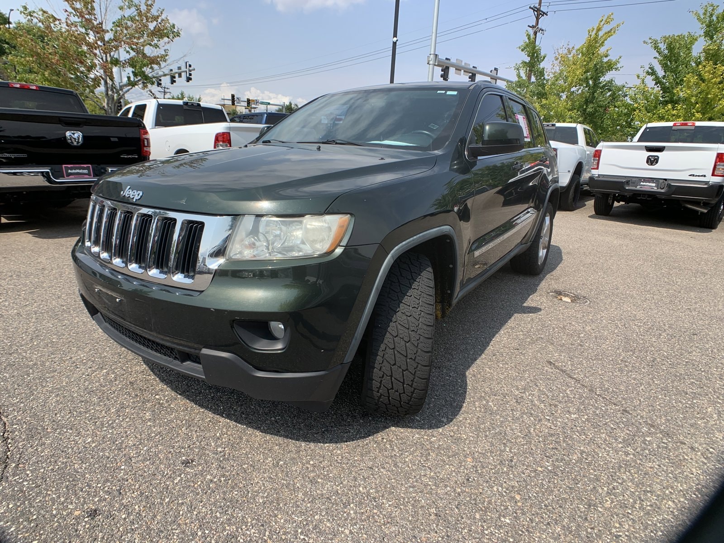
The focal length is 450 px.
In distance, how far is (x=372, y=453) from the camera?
6.68 feet

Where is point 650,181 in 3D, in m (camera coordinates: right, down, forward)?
(4.89, -1.53, 7.67)

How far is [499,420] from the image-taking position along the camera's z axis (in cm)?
231

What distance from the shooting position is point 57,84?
1573 cm

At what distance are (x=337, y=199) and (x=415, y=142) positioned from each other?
1.10 meters

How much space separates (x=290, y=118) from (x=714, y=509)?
11.5 ft

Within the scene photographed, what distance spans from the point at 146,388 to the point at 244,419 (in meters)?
0.63

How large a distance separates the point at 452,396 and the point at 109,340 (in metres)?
2.21

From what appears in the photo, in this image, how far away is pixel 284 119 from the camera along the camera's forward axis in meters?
3.78

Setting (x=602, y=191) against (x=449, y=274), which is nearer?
(x=449, y=274)

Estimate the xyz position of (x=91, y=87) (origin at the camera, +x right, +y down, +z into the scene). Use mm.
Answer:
(-9335, -6351, 15664)

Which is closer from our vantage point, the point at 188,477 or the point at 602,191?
the point at 188,477

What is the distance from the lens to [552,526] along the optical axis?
170 cm

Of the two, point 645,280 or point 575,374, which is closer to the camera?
point 575,374

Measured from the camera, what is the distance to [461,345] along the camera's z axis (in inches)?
123

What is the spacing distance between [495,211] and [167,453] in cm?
237

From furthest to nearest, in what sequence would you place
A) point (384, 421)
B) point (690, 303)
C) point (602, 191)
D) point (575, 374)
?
point (602, 191)
point (690, 303)
point (575, 374)
point (384, 421)

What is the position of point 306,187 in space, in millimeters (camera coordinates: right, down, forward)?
(-224, -337, 1821)

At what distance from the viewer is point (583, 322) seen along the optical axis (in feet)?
11.9

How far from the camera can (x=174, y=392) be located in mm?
2422

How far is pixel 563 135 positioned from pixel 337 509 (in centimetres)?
1069

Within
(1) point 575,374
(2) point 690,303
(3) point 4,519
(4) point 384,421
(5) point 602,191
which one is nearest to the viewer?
(3) point 4,519

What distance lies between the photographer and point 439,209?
2244 millimetres
